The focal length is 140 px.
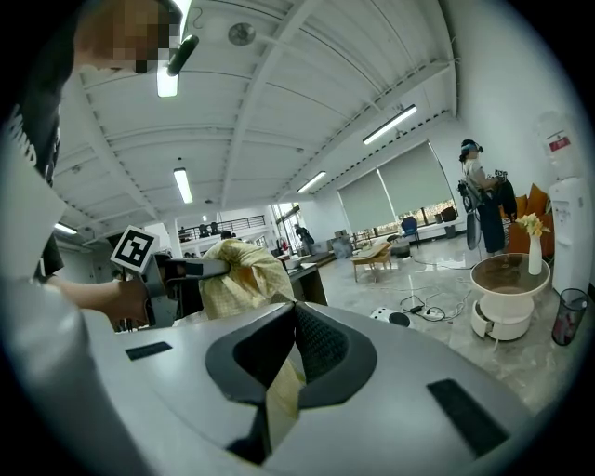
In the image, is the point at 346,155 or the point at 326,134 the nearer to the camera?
the point at 326,134

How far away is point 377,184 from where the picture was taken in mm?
3757

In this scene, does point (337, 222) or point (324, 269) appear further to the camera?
point (337, 222)

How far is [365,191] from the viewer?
4.070 meters

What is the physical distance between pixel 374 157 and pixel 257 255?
15.099 feet

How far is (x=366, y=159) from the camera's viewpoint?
3.659m

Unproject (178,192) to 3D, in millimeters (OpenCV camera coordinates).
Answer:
(-2697, -983, 2515)

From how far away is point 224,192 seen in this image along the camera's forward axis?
2.991m

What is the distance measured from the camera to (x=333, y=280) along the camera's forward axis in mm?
2903

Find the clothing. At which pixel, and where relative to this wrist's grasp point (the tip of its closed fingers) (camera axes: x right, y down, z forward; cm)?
(238, 275), offset (-9.9, 1.6, 12.6)

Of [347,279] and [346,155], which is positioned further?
[346,155]

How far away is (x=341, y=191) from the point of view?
15.167 ft

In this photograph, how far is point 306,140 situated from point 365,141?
1.149m

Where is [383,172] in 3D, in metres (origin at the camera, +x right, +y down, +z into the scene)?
(2.505, -1.887, 3.552)

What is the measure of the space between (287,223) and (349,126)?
10.648ft

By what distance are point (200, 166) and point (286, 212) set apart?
9.640ft

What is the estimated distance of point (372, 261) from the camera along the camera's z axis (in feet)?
7.186

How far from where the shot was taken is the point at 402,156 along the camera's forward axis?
302.1 cm
